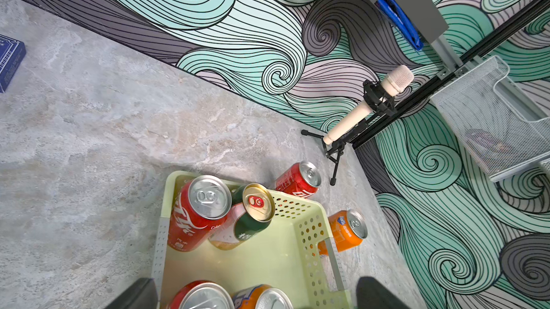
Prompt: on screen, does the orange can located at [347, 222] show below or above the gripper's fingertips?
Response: Above

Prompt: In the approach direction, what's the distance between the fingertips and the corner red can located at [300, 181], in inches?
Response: 10.4 in

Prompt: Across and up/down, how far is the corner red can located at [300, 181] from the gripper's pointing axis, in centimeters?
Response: Right 8.0 cm, down 10.2 cm

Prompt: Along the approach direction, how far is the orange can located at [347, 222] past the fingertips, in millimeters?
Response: 236 mm

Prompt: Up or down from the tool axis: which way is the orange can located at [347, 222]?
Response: Down

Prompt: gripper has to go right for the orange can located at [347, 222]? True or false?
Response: True

